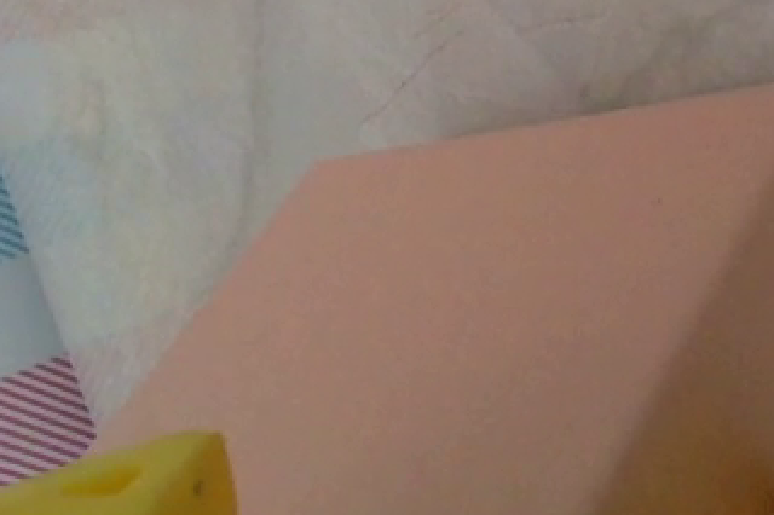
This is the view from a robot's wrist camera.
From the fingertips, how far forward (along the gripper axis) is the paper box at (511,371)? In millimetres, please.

17 mm.

